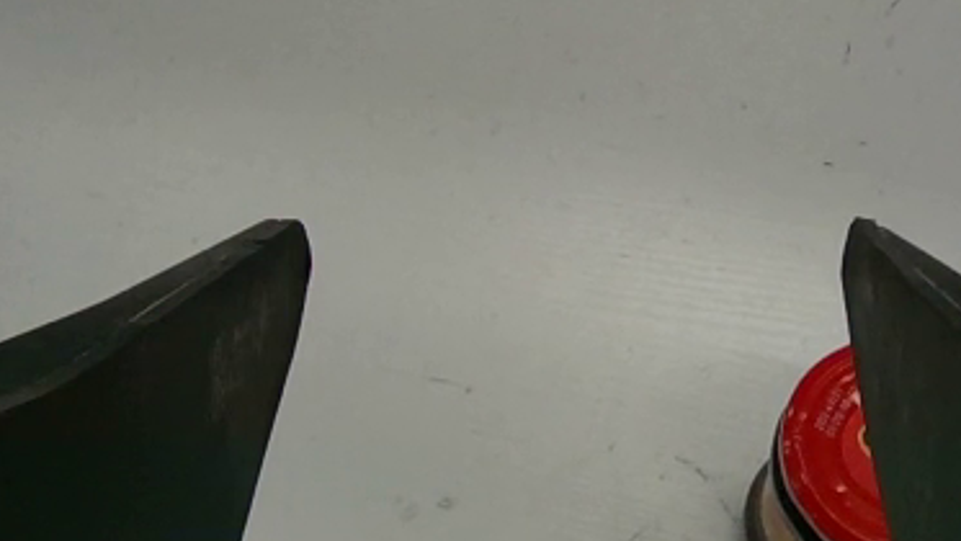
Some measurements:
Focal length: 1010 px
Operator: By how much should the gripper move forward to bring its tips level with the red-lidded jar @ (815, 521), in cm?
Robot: About 1.3 cm.
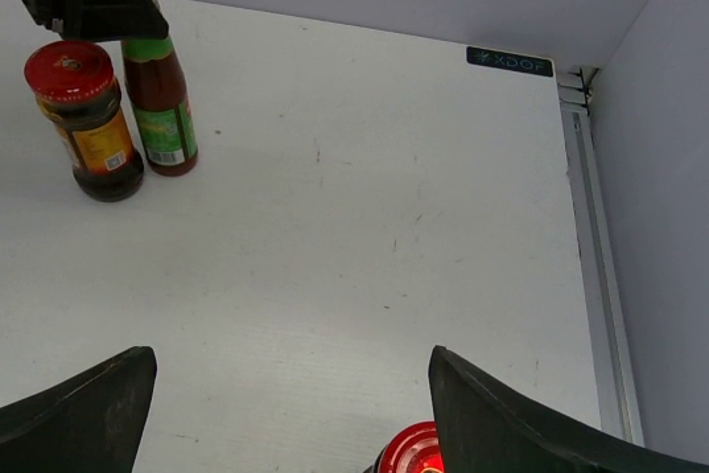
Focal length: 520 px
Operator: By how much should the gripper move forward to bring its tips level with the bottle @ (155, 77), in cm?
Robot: About 32.8 cm.
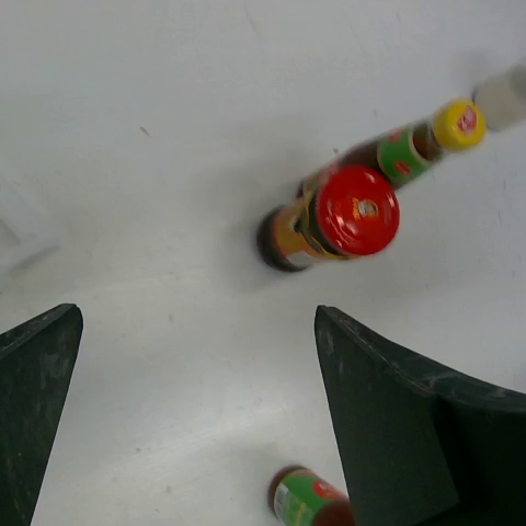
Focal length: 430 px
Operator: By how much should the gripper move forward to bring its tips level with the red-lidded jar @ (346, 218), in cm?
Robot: About 13.4 cm.
